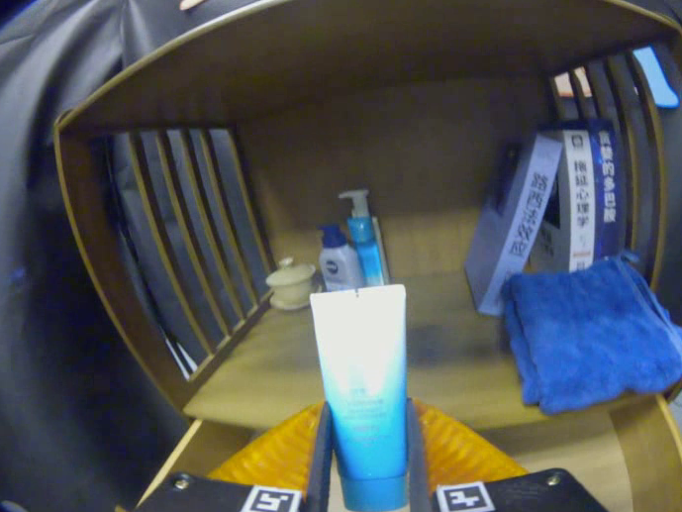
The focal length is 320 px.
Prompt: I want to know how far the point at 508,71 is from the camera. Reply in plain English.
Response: The z-distance from the camera to the point at 508,71 is 355 millimeters.

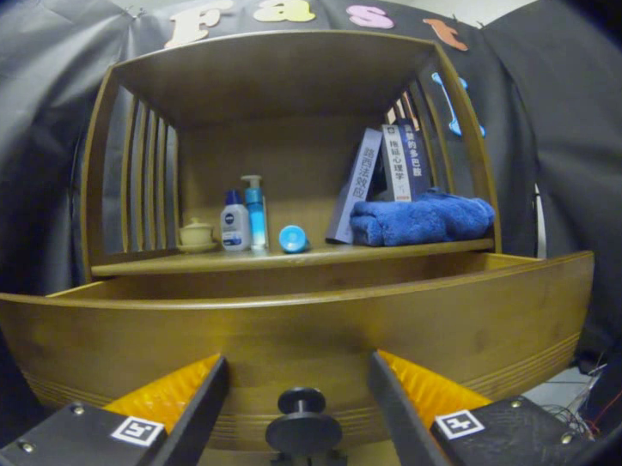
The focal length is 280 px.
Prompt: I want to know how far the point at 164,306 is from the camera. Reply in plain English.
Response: The z-distance from the camera to the point at 164,306 is 142 millimeters.

